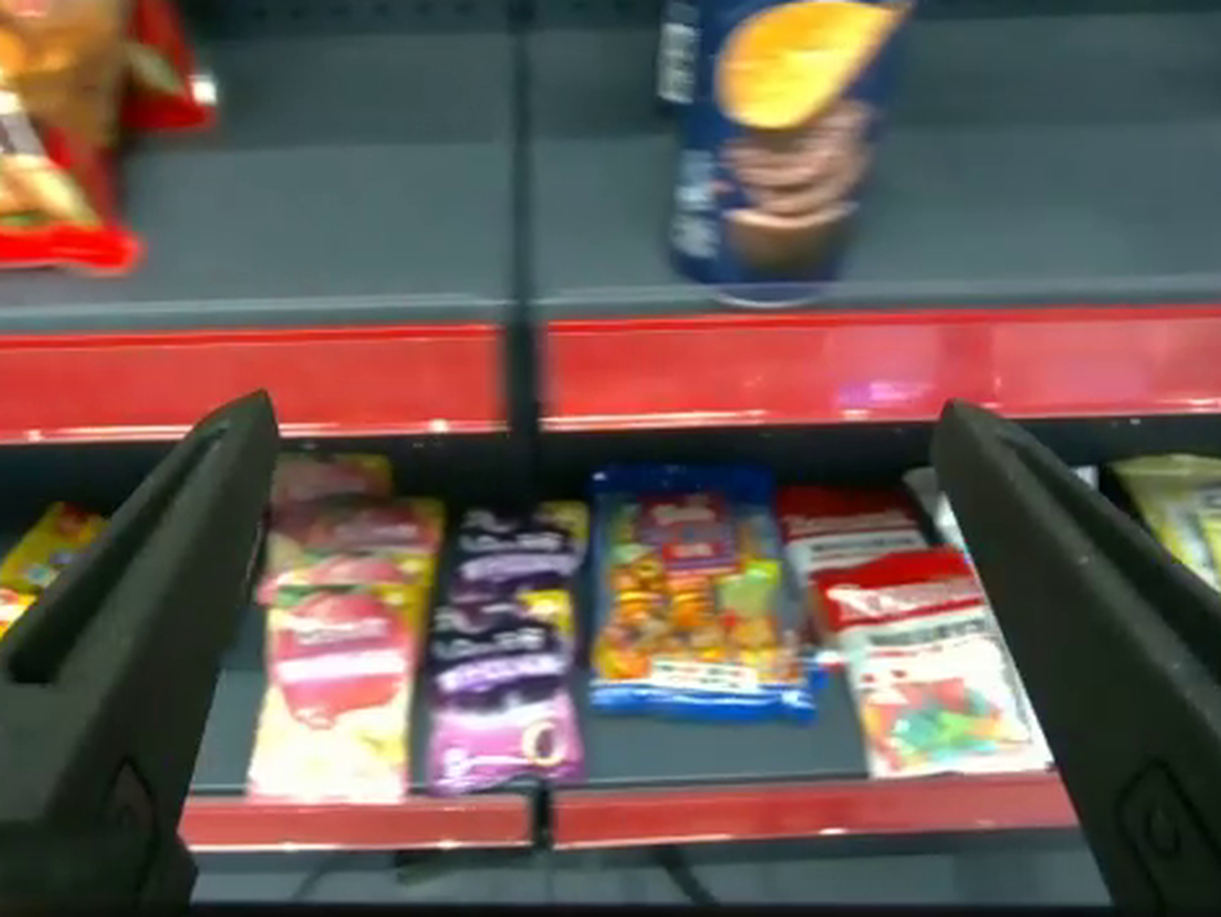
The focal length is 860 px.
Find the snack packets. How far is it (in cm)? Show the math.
Position in the image: (494, 632)
Endpoints: (426, 646), (577, 649)
Span in pixels = √((577 − 426)² + (649 − 646)²) = 151 px
Physical span ≈ 11.7 cm
Depth = focal length × physical span ÷ span in pixels = 860 × 11.7 ÷ 151 = 66.6 cm
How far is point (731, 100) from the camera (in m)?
0.260
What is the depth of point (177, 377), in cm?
30.7
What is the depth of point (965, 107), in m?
0.416
